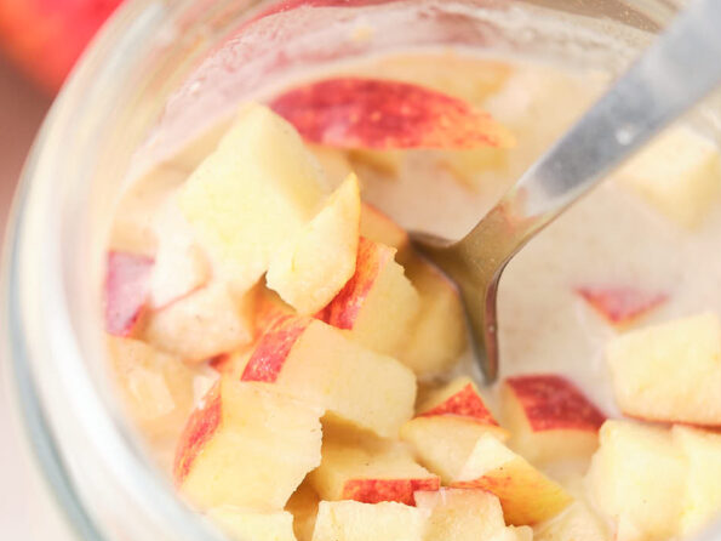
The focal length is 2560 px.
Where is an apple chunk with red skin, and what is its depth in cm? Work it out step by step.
Position in the image: (387, 118)
Edges: (273, 103), (513, 137)
Apparent span = √((513 − 273)² + (137 − 103)²) = 242 px
Real span ≈ 2.7 cm
Depth = focal length × real span / apparent span = 2560 × 2.7 / 242 = 28.6 cm
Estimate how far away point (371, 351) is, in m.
0.26
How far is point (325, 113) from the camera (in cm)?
28.4
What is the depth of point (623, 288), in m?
0.28
